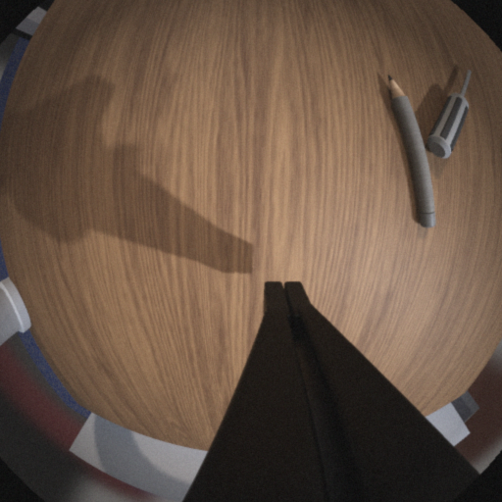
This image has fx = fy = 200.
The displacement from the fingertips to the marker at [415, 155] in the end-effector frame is 86 mm right, 81 mm up and 17 mm forward.
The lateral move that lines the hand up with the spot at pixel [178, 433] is 121 mm left.
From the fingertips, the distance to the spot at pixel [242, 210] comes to 51 mm.
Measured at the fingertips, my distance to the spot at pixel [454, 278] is 174 mm.
